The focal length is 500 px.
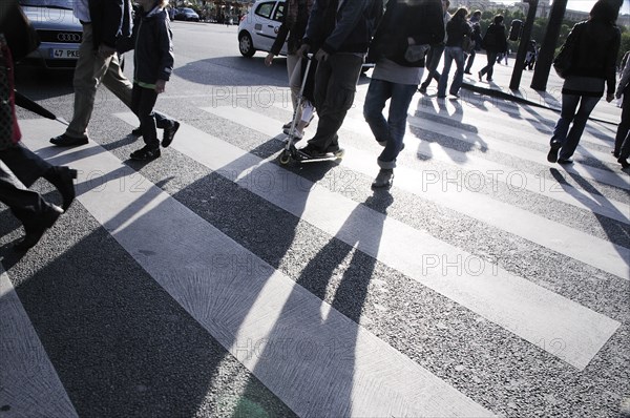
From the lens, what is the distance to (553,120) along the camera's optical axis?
966 centimetres

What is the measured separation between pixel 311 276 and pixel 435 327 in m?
0.79

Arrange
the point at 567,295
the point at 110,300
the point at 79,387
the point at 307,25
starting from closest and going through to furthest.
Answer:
the point at 79,387
the point at 110,300
the point at 567,295
the point at 307,25

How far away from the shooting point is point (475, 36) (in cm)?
1555

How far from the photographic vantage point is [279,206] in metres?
4.02

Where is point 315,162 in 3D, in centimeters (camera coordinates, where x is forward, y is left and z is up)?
(524, -1, 49)

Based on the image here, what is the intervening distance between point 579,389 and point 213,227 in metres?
2.42

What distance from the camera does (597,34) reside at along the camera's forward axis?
555 cm

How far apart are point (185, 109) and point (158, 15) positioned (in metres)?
2.57

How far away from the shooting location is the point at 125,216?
3.59 metres

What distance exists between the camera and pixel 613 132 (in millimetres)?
9367

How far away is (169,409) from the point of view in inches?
77.9

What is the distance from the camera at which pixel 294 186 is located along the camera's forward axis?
14.8 feet

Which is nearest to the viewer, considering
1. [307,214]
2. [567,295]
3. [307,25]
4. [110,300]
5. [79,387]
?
[79,387]

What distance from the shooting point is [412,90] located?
4473mm

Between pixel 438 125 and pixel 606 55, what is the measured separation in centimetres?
250

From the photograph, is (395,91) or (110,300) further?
(395,91)

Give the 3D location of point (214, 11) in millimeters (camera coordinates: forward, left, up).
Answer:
(54688, 11012, 21735)

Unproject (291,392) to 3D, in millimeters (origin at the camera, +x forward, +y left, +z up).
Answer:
(2127, 101, -783)

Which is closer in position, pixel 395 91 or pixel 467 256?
pixel 467 256

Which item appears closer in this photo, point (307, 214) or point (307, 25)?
point (307, 214)

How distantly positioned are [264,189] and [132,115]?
285cm

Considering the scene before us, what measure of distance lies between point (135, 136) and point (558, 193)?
178 inches
